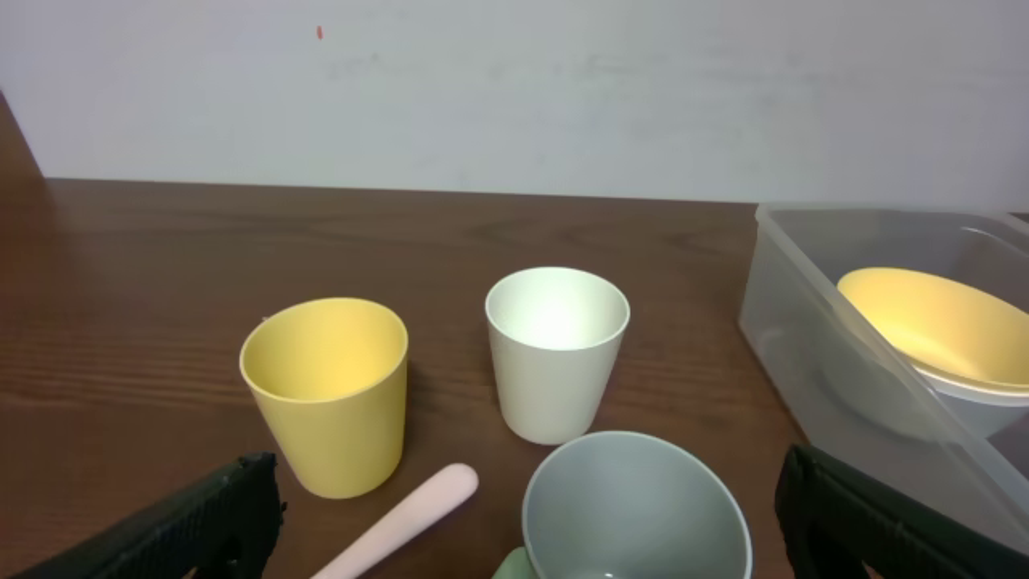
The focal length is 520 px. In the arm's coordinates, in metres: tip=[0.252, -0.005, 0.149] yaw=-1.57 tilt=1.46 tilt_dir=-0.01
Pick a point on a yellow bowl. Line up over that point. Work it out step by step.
Yellow bowl: at (941, 324)
Where the gripper would land: below the image
Offset right in the image ≈ 0.299 m
Offset up in the image ≈ 0.224 m
Image right, in the arm's axes = (cos(yaw), sin(yaw)) = (cos(-1.57), sin(-1.57)) = (0.001, -1.000)
Image up, in the arm's axes = (-sin(yaw), cos(yaw)) = (1.000, 0.001)
Move = offset right × image right + offset up × image up = 0.299 × (0.001, -1.000) + 0.224 × (1.000, 0.001) = (0.224, -0.299) m
Target = tip + move = (0.252, -0.005) + (0.224, -0.299) = (0.476, -0.304) m
Distance to move = √(0.224² + (-0.299)²) = 0.374 m
Lined up to begin with (within 0.02 m)? 0.374 ≥ 0.02, so no
